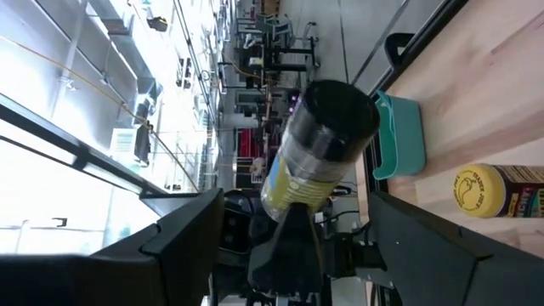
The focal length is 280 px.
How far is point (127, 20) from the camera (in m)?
3.503
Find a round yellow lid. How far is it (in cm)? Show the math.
Position in the image: (478, 185)
Endpoints: (479, 164), (479, 217)
Apparent size = 217 - 164 = 53 px
Physical size: about 4.7 cm
Distance = focal length * physical size / apparent size = 280 * 4.7 / 53 = 24.8 cm
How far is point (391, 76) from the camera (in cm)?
58.9
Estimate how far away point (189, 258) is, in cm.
7.3
